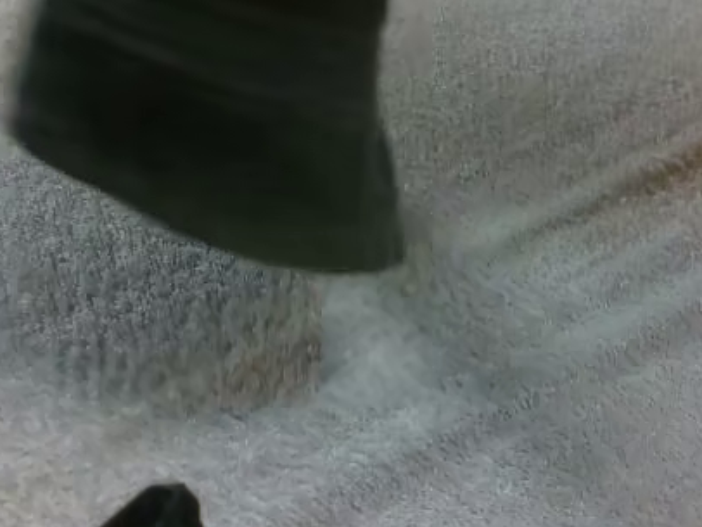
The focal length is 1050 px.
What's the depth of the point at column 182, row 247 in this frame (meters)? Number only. 0.422
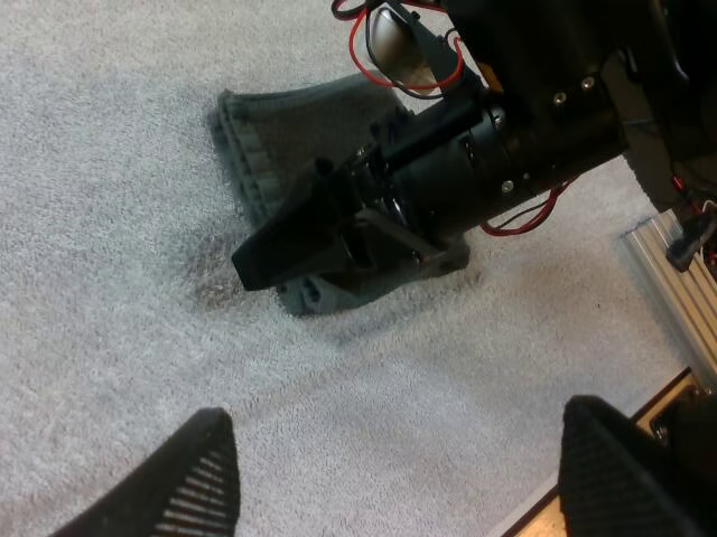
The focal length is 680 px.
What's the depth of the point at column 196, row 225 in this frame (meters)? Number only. 0.392
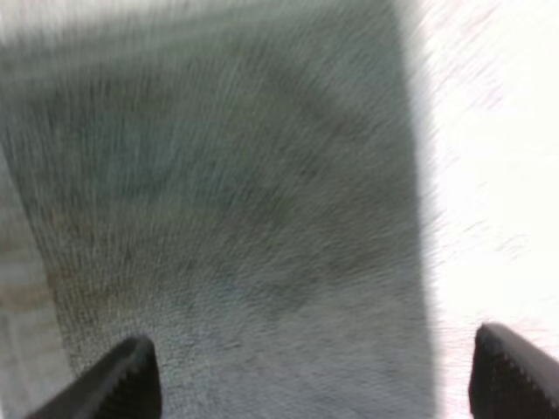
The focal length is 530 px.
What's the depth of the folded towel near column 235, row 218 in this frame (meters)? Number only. 0.171
